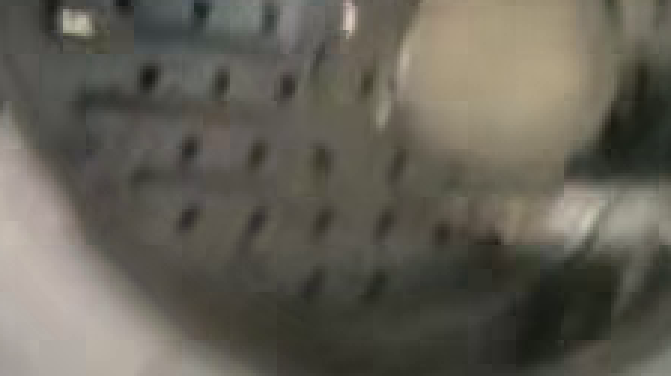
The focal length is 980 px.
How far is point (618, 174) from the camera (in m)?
0.368
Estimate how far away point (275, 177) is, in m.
0.344
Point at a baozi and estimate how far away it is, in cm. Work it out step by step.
Position in the image: (508, 55)
Edges: (409, 21), (610, 104)
Span in the image = sqrt((610 - 409)^2 + (104 - 21)^2) = 217 px
Physical span ≈ 7.1 cm
Depth = focal length * physical span / span in the image = 980 * 7.1 / 217 = 32.1 cm
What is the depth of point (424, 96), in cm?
33.3
